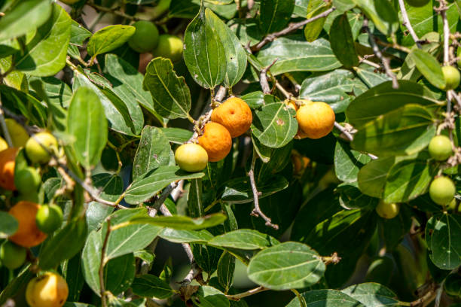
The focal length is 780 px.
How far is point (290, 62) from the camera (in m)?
0.52
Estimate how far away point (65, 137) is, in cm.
33.8
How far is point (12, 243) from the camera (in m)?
0.36
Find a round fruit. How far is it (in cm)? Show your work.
Pixel: (26, 224)
Edge pixels: (22, 201), (30, 247)
Size in the image = √((30 - 22)² + (247 - 201)²) = 47 px
Actual size ≈ 2.1 cm
Depth = focal length × actual size / size in the image = 780 × 2.1 / 47 = 34.9 cm
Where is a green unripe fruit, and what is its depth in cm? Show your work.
Pixel: (191, 157)
Edge pixels: (175, 153), (207, 162)
Size in the image = √((207 - 175)² + (162 - 153)²) = 33 px
Actual size ≈ 1.8 cm
Depth = focal length × actual size / size in the image = 780 × 1.8 / 33 = 42.5 cm
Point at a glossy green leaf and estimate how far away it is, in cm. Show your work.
Pixel: (87, 126)
Edge pixels: (83, 86), (90, 166)
Size in the image = √((90 - 83)² + (166 - 86)²) = 80 px
Actual size ≈ 3.6 cm
Depth = focal length × actual size / size in the image = 780 × 3.6 / 80 = 35.1 cm
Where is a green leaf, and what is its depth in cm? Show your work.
Pixel: (183, 221)
Edge pixels: (129, 222), (225, 219)
Size in the image = √((225 - 129)² + (222 - 219)²) = 96 px
Actual size ≈ 4.5 cm
Depth = focal length × actual size / size in the image = 780 × 4.5 / 96 = 36.6 cm
